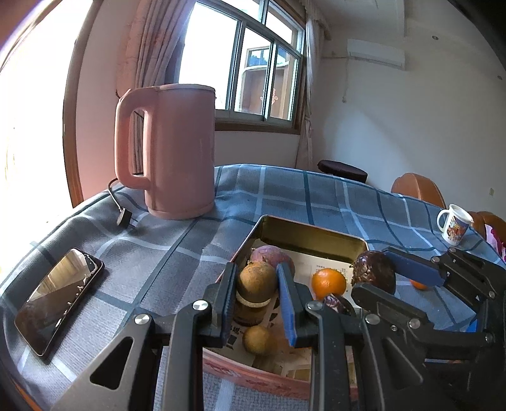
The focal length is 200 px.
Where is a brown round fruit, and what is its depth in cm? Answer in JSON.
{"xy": [257, 283], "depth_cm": 10.1}
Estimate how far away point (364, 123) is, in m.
2.007
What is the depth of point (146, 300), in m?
0.159
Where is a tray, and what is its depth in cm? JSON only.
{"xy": [313, 247], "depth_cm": 26.7}
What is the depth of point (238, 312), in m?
0.151
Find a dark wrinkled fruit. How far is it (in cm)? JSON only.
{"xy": [373, 267], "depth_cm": 10.4}
